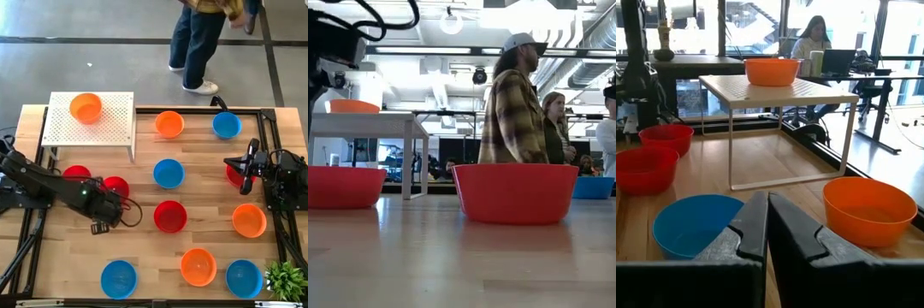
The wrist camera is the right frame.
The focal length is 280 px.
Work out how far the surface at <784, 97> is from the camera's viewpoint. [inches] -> Maybe 18.1 in.
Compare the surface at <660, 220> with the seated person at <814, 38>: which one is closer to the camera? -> Pretty sure it's the surface at <660, 220>.
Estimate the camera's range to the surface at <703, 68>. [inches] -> Close to 47.6 in.
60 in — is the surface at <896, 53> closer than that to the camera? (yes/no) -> No
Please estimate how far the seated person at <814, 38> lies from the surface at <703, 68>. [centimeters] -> I'd say 203.1 cm.
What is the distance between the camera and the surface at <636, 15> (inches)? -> Estimated at 23.0 in.
